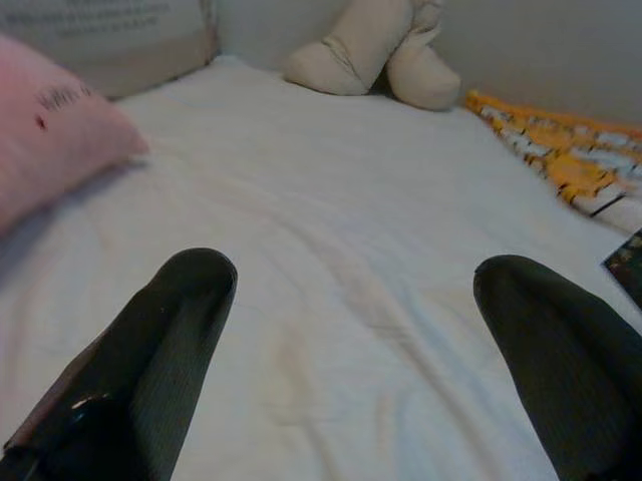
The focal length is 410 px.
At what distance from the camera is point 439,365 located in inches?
12.34

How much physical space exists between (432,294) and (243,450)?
0.737 feet

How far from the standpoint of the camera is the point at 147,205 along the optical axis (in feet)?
1.40

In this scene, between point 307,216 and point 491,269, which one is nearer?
point 491,269

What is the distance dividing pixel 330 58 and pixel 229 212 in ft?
2.36

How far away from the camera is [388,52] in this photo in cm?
103.6

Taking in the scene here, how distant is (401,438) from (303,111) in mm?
707

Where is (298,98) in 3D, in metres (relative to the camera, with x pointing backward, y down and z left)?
(-0.908, -0.316, 0.059)

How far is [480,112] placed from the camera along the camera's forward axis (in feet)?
3.62

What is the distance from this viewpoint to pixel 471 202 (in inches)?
23.66

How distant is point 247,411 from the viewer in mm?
256

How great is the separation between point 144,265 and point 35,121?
142 millimetres

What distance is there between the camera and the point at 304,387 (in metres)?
0.28

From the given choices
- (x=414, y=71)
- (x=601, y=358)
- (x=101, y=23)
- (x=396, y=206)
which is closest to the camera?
(x=601, y=358)

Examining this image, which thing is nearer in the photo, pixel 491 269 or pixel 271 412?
pixel 491 269

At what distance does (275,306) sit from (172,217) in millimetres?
161

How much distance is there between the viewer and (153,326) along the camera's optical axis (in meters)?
0.07

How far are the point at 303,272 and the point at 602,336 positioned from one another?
323 mm

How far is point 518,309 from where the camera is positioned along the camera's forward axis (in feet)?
0.28

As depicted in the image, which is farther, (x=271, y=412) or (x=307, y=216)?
(x=307, y=216)

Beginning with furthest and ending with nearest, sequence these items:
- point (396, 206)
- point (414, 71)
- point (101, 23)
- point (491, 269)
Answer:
point (414, 71), point (101, 23), point (396, 206), point (491, 269)

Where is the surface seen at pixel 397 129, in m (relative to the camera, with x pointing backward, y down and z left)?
(-0.851, -0.232, -0.151)

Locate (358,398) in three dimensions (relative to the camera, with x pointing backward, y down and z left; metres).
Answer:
(-0.278, 0.107, -0.023)
